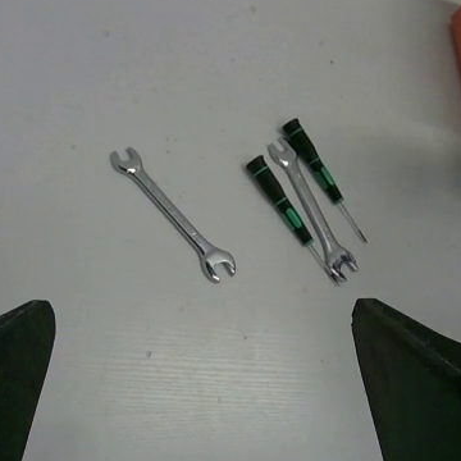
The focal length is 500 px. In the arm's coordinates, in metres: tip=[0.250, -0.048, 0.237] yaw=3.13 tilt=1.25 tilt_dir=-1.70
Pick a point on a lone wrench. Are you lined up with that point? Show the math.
Lone wrench: at (173, 214)
Spot straight below the gripper: (98, 382)
Gap right in the image ≈ 0.051 m
Gap up in the image ≈ 0.142 m
Image right, in the arm's axes = (cos(yaw), sin(yaw)) = (cos(3.13), sin(3.13)) = (-1.000, 0.012)
Image up, in the arm's axes = (-sin(yaw), cos(yaw)) = (-0.012, -1.000)
Move = gap right * image right + gap up * image up = 0.051 * (-1.000, 0.012) + 0.142 * (-0.012, -1.000) = (-0.053, -0.141) m
Target = tip + move = (0.250, -0.048) + (-0.053, -0.141) = (0.197, -0.189) m
Distance to move = sqrt((-0.053)^2 + (-0.141)^2) = 0.151 m
Lined up (within 0.02 m)? 0.151 >= 0.02, so no
